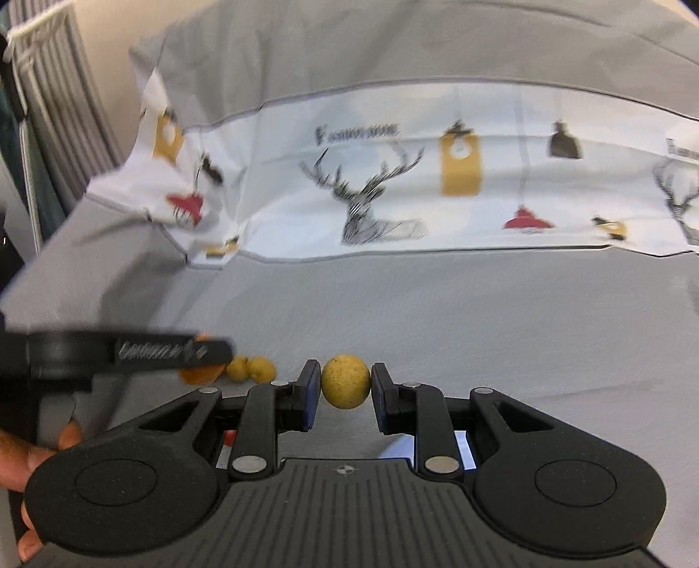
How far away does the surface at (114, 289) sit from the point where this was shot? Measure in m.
0.320
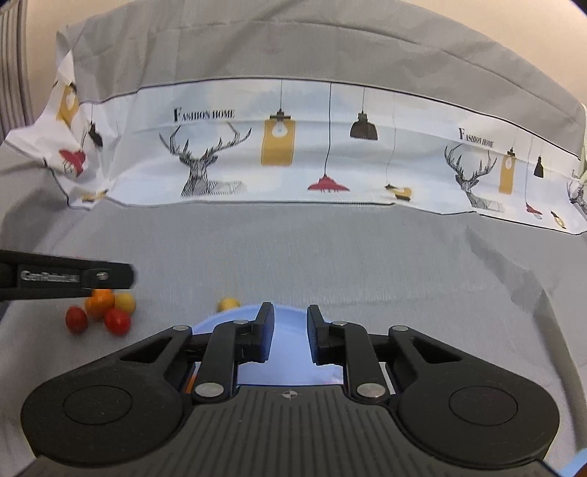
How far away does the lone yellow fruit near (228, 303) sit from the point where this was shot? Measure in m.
0.287
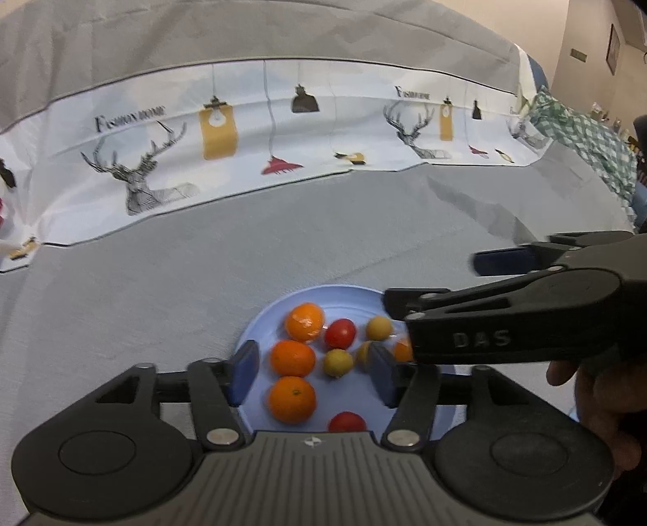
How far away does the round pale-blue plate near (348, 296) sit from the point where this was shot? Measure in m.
0.321
